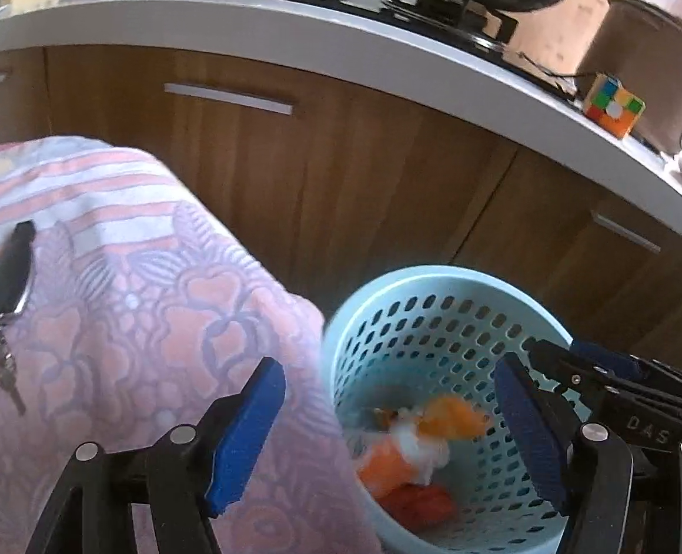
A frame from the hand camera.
Seen from the camera, the spot at pixel (426, 509) lies at a depth of 344 millimetres.
The z-distance from the camera to the spot at pixel (408, 508) is 345 millimetres.
Going straight from the spot at pixel (408, 508) to the spot at pixel (362, 107) covers 426 millimetres.
The spot at pixel (381, 185) is farther from the camera than the spot at pixel (160, 311) by 202 millimetres.
